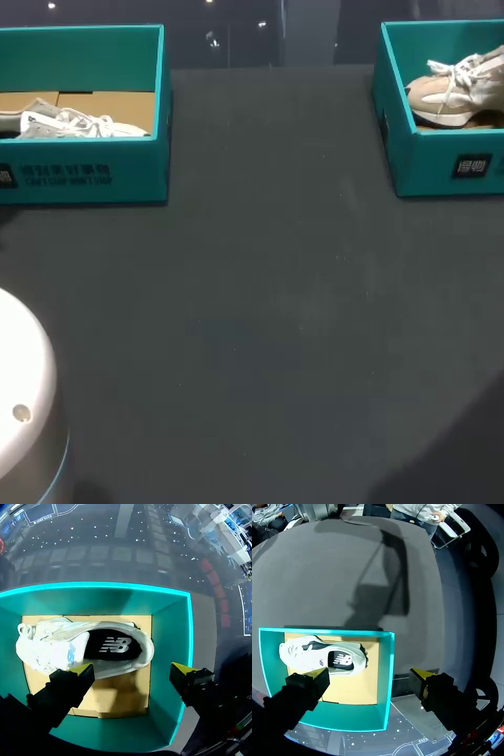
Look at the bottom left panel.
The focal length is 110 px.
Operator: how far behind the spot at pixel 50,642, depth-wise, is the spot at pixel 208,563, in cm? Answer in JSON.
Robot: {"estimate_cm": 20.9}
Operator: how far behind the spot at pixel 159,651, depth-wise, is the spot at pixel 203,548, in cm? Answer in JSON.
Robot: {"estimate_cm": 12.8}
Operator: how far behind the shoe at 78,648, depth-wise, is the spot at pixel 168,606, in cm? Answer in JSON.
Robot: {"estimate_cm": 5.6}
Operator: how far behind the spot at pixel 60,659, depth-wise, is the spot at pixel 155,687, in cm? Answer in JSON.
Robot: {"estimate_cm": 10.3}
